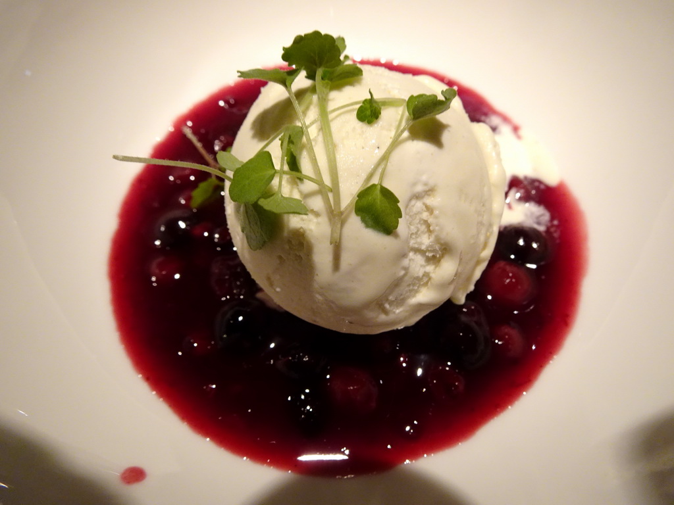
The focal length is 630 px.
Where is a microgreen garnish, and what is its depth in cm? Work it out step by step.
Pixel: (297, 139)
Endpoints: (195, 206), (453, 90)
Span in the image = √((453 − 195)² + (206 − 90)²) = 283 px
Physical span ≈ 5.1 cm
Depth = focal length × physical span / span in the image = 630 × 5.1 / 283 = 11.4 cm
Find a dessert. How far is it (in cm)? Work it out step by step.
Pixel: (315, 365)
Endpoints: (113, 301), (561, 341)
Span in the image = √((561 − 113)² + (341 − 301)²) = 450 px
Physical span ≈ 10.4 cm
Depth = focal length × physical span / span in the image = 630 × 10.4 / 450 = 14.6 cm
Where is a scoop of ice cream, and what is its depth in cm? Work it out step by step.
Pixel: (363, 255)
Endpoints: (274, 300), (482, 123)
Span in the image = √((482 − 274)² + (300 − 123)²) = 273 px
Physical span ≈ 5.3 cm
Depth = focal length × physical span / span in the image = 630 × 5.3 / 273 = 12.2 cm
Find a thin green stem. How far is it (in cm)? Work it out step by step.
Pixel: (330, 156)
Endpoints: (320, 68), (337, 243)
Span in the image = √((337 − 320)² + (243 − 68)²) = 176 px
Physical span ≈ 3.1 cm
Depth = focal length × physical span / span in the image = 630 × 3.1 / 176 = 11.1 cm
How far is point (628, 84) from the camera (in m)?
0.17
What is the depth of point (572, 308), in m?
0.15
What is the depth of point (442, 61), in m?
0.20
